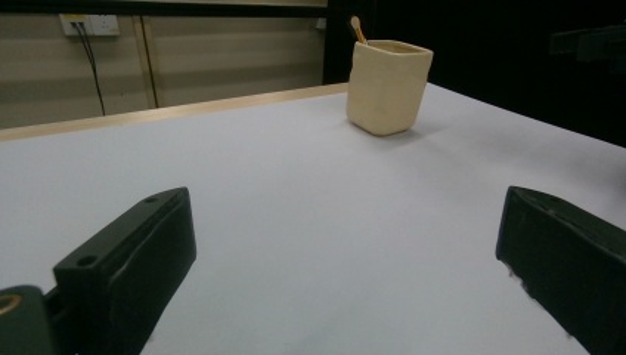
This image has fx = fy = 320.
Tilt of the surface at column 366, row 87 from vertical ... 1 degree
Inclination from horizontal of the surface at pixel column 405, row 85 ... 88 degrees
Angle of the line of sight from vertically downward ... 58 degrees
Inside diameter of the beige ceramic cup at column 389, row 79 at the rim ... 3 inches
